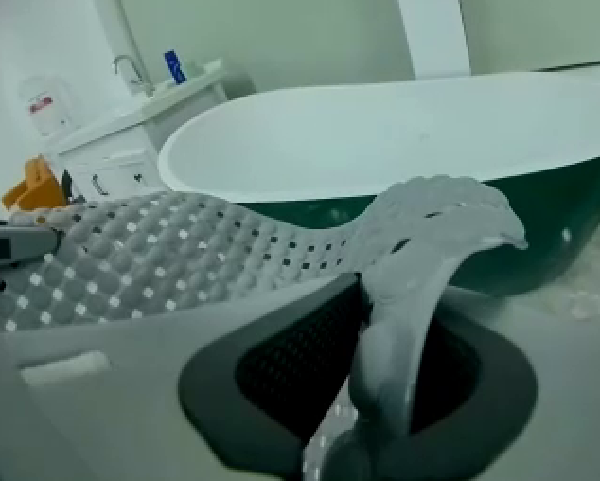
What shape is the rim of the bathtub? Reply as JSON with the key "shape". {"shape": "oval"}
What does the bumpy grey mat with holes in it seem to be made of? It seems to be made of soft plastic or rubber.
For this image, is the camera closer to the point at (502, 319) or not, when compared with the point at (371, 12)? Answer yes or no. Yes.
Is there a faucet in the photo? Yes, there is one.
